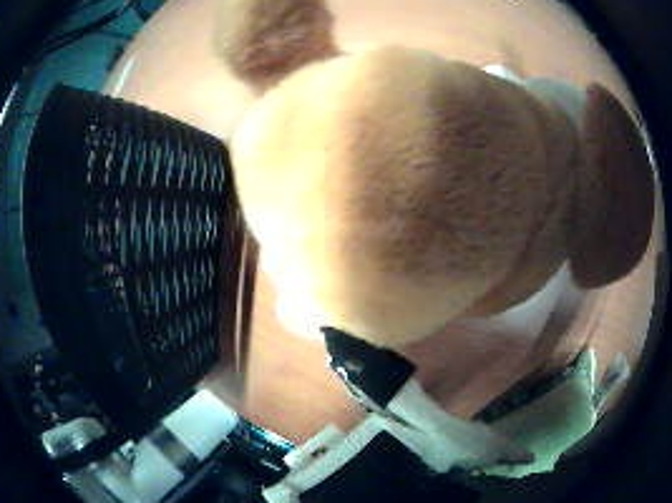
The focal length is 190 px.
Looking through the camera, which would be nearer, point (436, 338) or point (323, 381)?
point (436, 338)

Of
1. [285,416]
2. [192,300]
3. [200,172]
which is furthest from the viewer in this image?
[285,416]

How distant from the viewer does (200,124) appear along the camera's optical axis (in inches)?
5.40

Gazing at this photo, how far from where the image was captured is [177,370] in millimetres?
115

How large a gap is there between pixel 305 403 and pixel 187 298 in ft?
0.475

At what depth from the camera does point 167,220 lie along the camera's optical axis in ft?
0.294

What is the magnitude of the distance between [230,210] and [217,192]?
0.019 metres

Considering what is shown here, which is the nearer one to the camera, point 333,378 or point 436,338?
point 436,338

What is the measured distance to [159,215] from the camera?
3.27 inches

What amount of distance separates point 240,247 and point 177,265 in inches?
2.02

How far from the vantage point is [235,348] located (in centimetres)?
16.7

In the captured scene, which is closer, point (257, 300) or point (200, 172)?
point (200, 172)

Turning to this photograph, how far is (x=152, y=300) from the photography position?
0.088 m

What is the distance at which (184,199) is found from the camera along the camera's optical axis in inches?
3.91

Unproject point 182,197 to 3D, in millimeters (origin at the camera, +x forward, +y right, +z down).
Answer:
(97, -99, -35)

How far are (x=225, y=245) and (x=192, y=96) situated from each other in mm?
187

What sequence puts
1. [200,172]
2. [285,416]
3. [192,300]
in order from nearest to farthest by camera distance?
1. [200,172]
2. [192,300]
3. [285,416]

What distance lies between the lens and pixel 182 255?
10.9 centimetres

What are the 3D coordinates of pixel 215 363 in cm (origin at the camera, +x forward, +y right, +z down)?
(17.2, -13.6, 13.1)

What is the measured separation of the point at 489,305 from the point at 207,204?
204mm

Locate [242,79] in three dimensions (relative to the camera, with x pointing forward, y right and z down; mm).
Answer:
(118, -82, -158)

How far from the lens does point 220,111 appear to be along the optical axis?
129 millimetres

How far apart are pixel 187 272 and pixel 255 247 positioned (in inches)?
2.24
